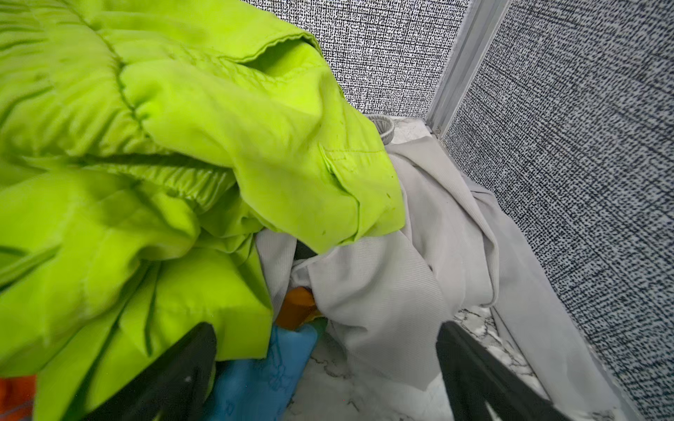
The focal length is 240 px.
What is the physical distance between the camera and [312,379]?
154mm

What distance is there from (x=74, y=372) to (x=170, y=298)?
0.030 metres

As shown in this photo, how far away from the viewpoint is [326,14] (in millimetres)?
352

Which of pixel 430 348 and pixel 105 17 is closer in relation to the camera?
pixel 105 17

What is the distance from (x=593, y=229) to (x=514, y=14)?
0.275m

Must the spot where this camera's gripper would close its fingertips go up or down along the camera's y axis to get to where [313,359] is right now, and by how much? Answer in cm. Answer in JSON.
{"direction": "down", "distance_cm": 4.9}

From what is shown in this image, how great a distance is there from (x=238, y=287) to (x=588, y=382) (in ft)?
0.808

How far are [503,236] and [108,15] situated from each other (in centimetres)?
32.3

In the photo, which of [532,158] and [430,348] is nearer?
[430,348]

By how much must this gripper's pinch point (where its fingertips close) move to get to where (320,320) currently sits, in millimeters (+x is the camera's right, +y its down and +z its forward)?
(-4, 19, 55)

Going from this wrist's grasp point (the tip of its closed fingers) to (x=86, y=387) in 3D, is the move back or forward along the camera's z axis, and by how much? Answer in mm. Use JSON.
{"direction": "back", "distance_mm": 19}

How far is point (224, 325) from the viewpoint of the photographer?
0.095m

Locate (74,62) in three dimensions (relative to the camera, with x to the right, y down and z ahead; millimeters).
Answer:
(-77, -40, 71)

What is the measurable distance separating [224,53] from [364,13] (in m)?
0.322

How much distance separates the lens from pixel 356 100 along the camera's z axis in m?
0.435

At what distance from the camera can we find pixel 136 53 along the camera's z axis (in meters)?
0.084

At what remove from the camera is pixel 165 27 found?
115mm

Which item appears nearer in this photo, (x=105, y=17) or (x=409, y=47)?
(x=105, y=17)

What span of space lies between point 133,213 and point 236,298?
0.161 feet

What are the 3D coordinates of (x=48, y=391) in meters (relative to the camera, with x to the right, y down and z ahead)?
(-0.084, 0.053, 0.071)

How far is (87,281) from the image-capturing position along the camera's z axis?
65 millimetres

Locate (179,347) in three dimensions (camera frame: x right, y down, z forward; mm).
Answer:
(-45, 41, 72)

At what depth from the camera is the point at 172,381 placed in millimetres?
65

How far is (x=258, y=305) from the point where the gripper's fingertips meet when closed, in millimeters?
34

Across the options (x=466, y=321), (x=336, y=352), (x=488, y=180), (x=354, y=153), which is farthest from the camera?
(x=488, y=180)

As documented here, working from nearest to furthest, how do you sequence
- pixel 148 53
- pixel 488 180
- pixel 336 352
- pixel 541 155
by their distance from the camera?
1. pixel 148 53
2. pixel 336 352
3. pixel 541 155
4. pixel 488 180

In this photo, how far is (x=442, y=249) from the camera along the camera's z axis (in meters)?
0.162
